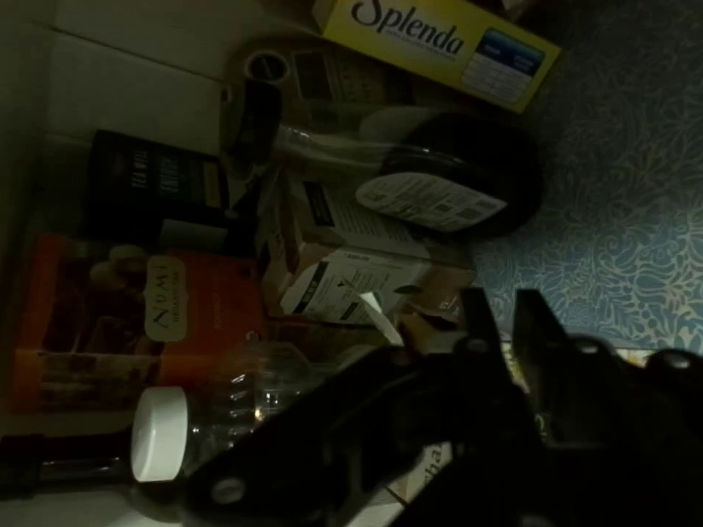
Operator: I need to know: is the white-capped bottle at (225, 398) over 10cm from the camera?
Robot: Yes.
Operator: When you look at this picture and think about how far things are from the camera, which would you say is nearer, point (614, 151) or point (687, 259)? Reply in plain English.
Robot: Should be point (687, 259).
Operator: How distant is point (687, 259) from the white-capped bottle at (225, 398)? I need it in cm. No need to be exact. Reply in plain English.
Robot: It comes to 22cm.
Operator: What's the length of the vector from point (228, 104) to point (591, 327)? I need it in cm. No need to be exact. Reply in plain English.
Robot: Approximately 23cm.
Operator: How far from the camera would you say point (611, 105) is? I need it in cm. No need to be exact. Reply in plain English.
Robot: The camera is 29cm from point (611, 105).
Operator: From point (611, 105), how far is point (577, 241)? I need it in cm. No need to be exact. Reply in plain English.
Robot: About 8cm apart.
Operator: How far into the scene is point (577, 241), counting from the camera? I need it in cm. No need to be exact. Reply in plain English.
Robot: The camera is 30cm from point (577, 241).
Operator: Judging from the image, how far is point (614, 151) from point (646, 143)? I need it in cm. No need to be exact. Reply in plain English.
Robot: Around 2cm.
